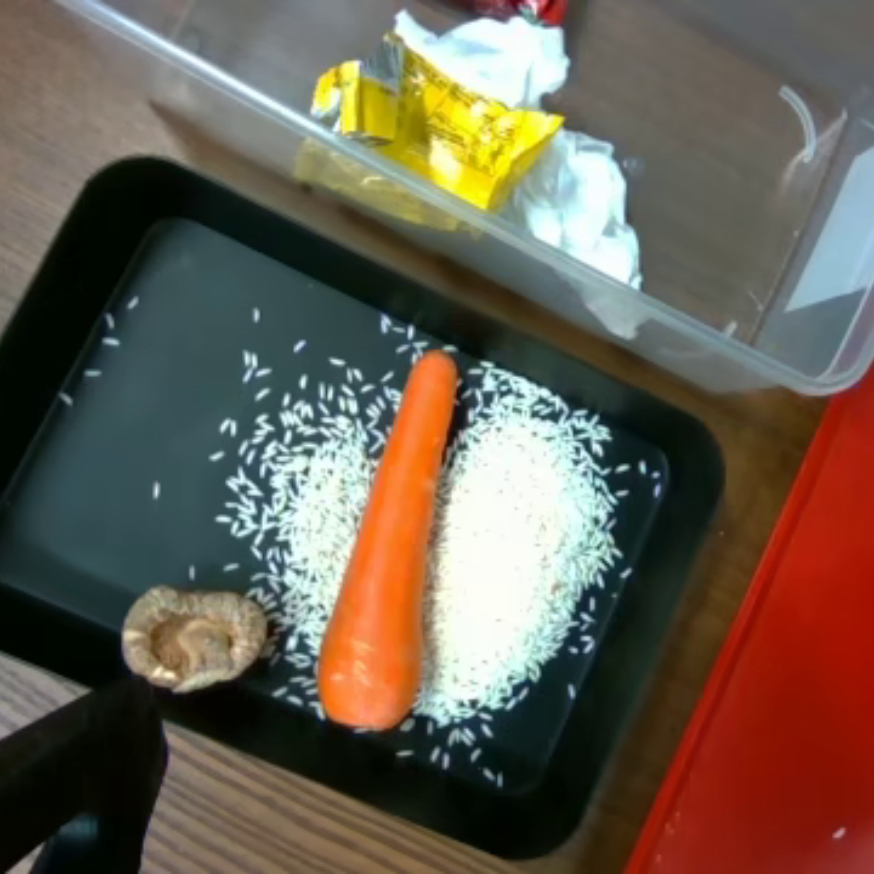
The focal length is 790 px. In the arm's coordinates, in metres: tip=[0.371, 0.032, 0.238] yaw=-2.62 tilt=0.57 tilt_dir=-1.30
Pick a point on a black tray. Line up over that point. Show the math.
Black tray: at (40, 535)
Going straight down, the gripper lands at: (456, 571)
Offset right in the image ≈ -0.167 m
Offset up in the image ≈ 0.014 m
Image right, in the arm's axes = (cos(yaw), sin(yaw)) = (cos(-2.62), sin(-2.62)) = (-0.867, -0.498)
Image up, in the arm's axes = (-sin(yaw), cos(yaw)) = (0.498, -0.867)
Move = offset right * image right + offset up * image up = -0.167 * (-0.867, -0.498) + 0.014 * (0.498, -0.867) = (0.152, 0.071) m
Target = tip + move = (0.371, 0.032) + (0.152, 0.071) = (0.523, 0.103) m
Distance to move = sqrt(0.152^2 + 0.071^2) = 0.168 m
Lined up before moving (within 0.02 m)? 0.168 >= 0.02, so no
